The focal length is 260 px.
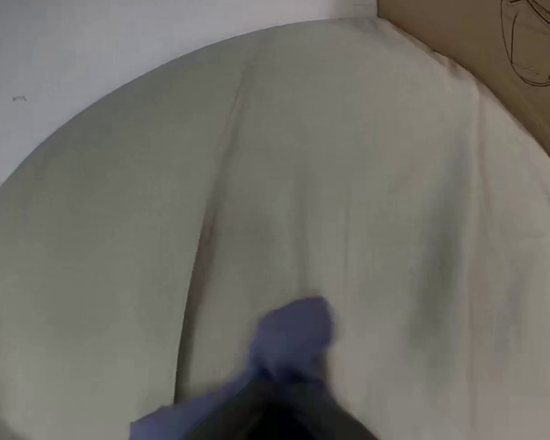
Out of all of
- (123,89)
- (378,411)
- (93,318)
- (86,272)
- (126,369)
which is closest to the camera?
(378,411)

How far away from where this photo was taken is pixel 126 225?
211 millimetres

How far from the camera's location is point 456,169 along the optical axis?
17.1 cm

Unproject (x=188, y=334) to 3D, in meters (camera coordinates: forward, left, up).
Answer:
(0.142, 0.055, -0.070)

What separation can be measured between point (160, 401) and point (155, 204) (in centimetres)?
16.1

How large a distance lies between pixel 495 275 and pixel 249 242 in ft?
0.55

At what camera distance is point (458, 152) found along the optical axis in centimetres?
18.1

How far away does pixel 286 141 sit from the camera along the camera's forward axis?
0.22 metres

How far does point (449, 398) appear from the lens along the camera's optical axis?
9.1cm

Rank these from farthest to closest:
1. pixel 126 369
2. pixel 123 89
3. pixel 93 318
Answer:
pixel 123 89, pixel 93 318, pixel 126 369

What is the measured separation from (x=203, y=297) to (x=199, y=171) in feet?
0.39

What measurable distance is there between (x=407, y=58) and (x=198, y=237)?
0.37m

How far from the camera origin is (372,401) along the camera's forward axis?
0.10 metres

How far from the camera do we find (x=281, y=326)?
0.455 ft

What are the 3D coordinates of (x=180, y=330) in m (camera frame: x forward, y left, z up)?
(0.145, 0.061, -0.068)

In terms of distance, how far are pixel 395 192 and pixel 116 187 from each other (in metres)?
0.27

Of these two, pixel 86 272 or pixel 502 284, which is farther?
pixel 86 272

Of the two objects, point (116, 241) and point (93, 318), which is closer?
point (93, 318)

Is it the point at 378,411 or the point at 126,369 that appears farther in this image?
the point at 126,369

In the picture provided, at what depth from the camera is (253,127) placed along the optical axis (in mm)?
244

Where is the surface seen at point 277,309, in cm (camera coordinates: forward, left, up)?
(14.1, -0.2, -5.1)

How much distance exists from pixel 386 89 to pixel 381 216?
0.583 feet

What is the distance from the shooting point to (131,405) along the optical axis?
4.77 inches
